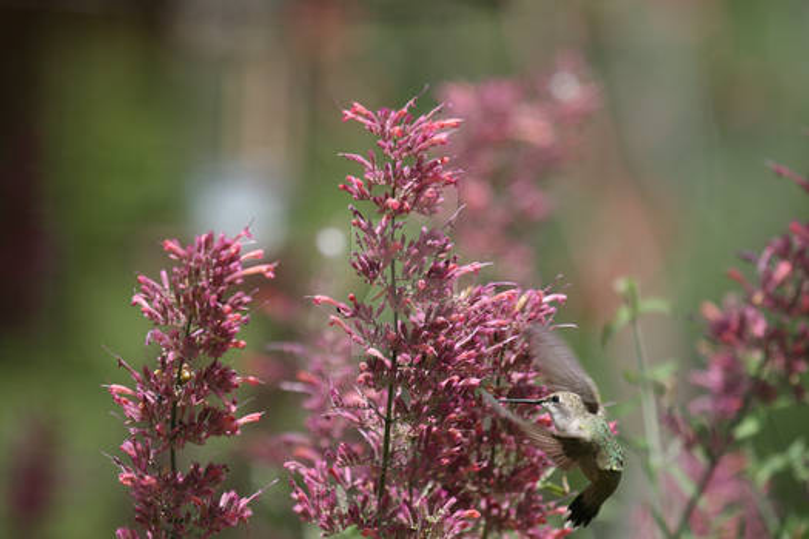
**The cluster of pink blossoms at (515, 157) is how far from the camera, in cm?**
Around 88 cm

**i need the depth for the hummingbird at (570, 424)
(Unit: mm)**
Around 541 mm

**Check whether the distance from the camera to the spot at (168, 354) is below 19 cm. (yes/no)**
No

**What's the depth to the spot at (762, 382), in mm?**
Around 620 mm

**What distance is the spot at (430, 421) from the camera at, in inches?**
Around 19 in

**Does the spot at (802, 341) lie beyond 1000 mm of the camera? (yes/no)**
No

